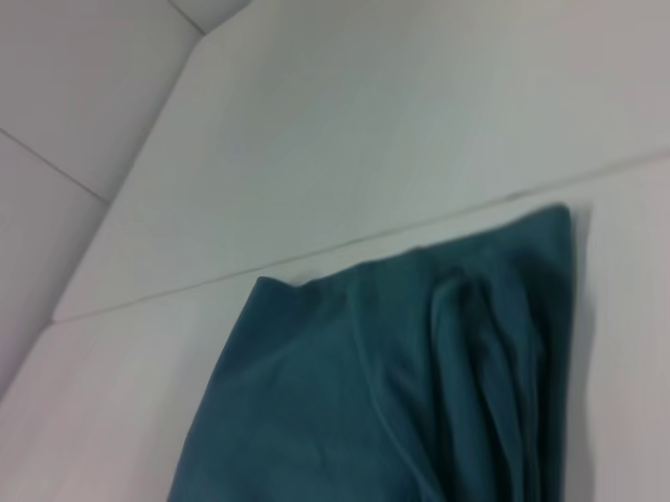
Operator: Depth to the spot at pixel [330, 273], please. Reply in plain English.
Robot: Seen from the camera, the spot at pixel [330, 273] lies at a depth of 49.9 cm.
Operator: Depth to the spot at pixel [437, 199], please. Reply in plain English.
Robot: Seen from the camera, the spot at pixel [437, 199] lies at a depth of 46.3 cm.
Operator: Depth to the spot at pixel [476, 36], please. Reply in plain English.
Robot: Seen from the camera, the spot at pixel [476, 36] lies at a depth of 55.3 cm.
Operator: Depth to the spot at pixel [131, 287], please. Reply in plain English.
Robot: Seen from the camera, the spot at pixel [131, 287] lies at a depth of 75.6 cm.
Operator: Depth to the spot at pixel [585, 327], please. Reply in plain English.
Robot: Seen from the camera, the spot at pixel [585, 327] lies at a depth of 32.4 cm.
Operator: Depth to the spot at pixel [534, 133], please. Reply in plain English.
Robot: Seen from the camera, the spot at pixel [534, 133] lies at a depth of 43.2 cm.
